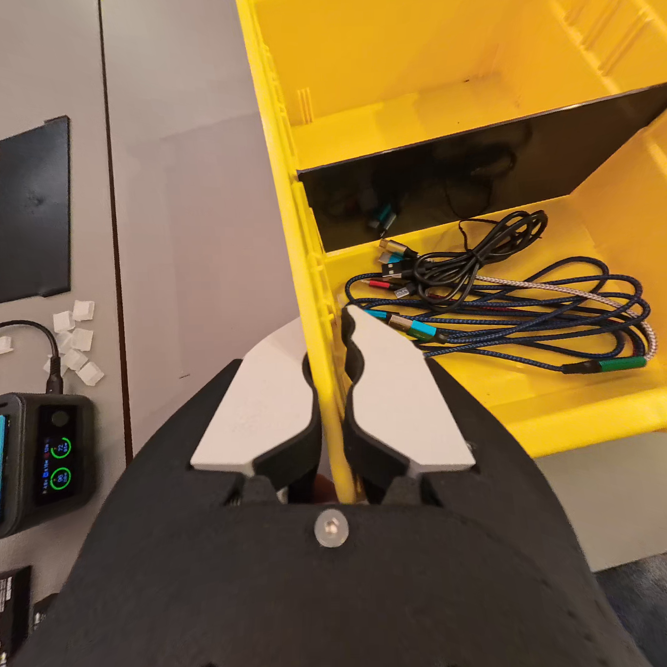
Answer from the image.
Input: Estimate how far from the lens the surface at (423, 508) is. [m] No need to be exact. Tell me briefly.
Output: The surface at (423, 508) has a depth from the camera of 0.05 metres.
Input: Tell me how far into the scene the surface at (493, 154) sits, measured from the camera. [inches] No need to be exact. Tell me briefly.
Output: Looking through the camera, the surface at (493, 154) is about 6 inches away.
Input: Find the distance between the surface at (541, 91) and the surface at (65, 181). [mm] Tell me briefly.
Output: The 3D distance between the surface at (541, 91) and the surface at (65, 181) comes to 408 millimetres.
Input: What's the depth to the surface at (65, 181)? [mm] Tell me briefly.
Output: The surface at (65, 181) has a depth from the camera of 262 millimetres.
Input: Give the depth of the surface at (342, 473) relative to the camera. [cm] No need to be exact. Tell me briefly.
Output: The distance from the camera to the surface at (342, 473) is 9 centimetres.
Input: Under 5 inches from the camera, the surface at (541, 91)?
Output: No.
